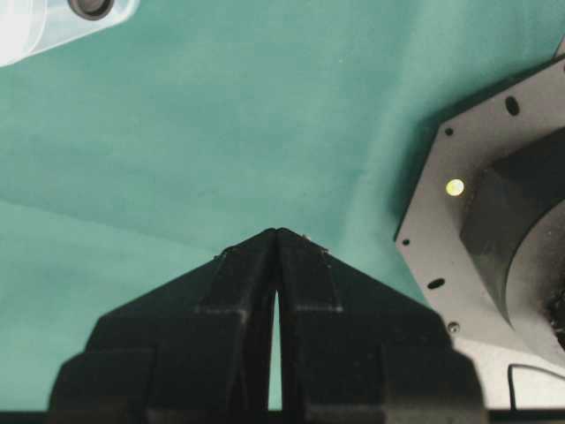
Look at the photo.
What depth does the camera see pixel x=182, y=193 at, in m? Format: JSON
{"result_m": 0.401}
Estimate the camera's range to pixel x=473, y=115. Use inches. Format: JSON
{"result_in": 13.8}
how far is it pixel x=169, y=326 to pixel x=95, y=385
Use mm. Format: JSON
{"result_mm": 13}
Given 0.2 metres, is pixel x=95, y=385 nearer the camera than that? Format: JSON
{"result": true}
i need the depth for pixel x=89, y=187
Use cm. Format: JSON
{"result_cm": 40.1}
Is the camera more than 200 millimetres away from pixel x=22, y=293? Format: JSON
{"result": true}
